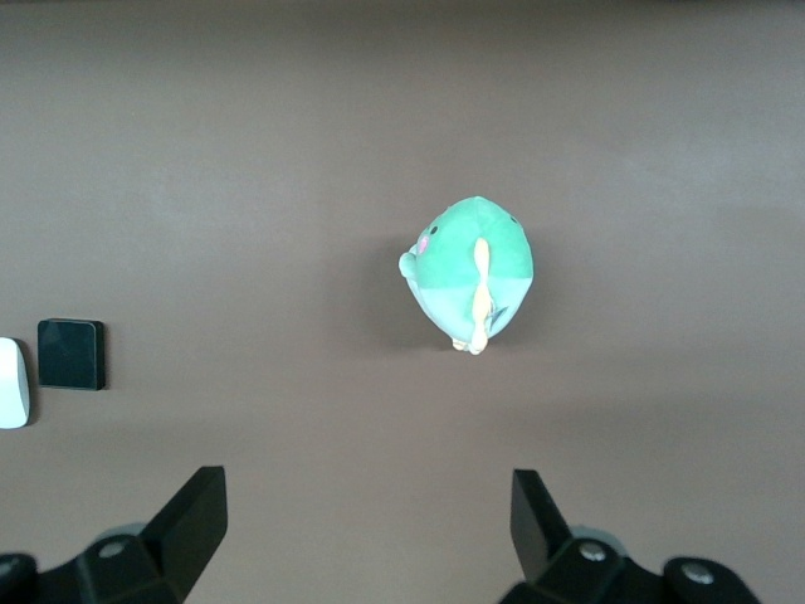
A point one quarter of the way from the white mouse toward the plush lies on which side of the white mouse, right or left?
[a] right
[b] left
a
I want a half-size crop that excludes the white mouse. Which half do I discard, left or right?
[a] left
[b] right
a
